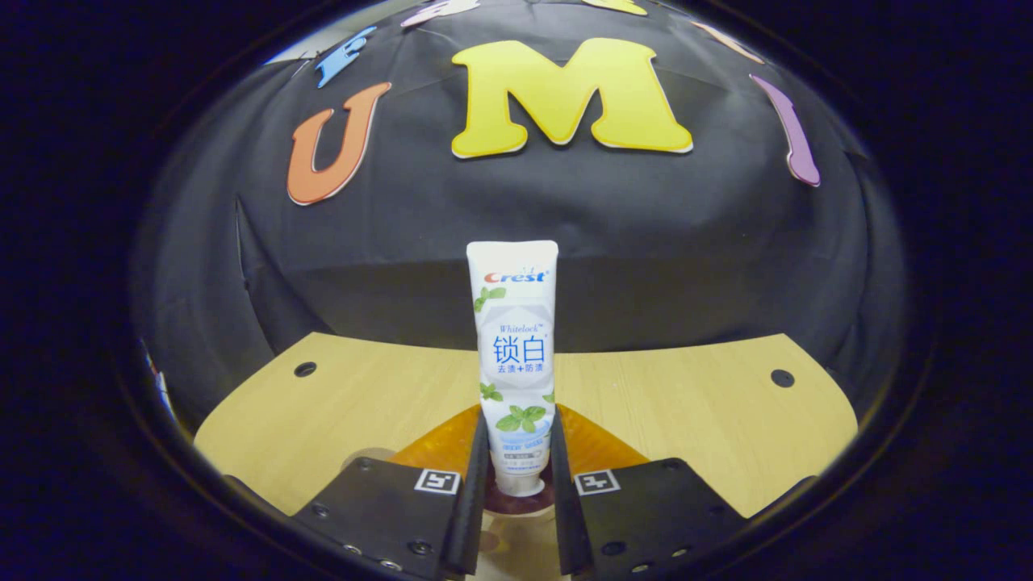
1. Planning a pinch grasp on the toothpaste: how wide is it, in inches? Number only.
1.3
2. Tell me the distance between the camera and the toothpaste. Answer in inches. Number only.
4.5
